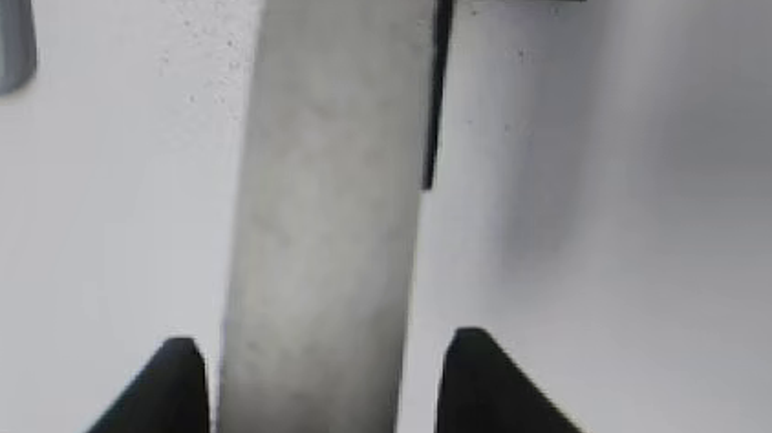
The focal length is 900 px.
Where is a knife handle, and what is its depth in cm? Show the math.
Pixel: (322, 254)
Endpoints: (234, 242), (410, 261)
Size in pixels = √((410 - 234)² + (261 - 242)²) = 177 px
True size ≈ 1.8 cm
Distance = focal length · true size / size in pixels = 900 · 1.8 / 177 = 9.2 cm
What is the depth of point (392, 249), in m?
0.087
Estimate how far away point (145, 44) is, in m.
0.220
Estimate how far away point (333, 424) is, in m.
0.087
